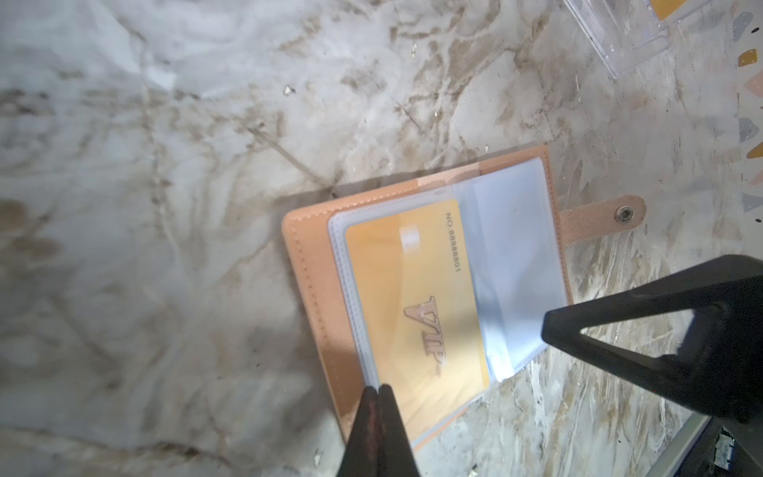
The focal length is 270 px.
[request] how long is the gold card seen at <409, 260>
[reply] close to 85 millimetres
[request] Pick the nearer of the gold card seen at <409, 260> and the peach card holder seen at <486, 186>.
[reply] Looks like the gold card.
[request] Now find how far the gold card seen at <409, 260> is from the peach card holder seen at <486, 186>.
[reply] Estimated: 58 millimetres.
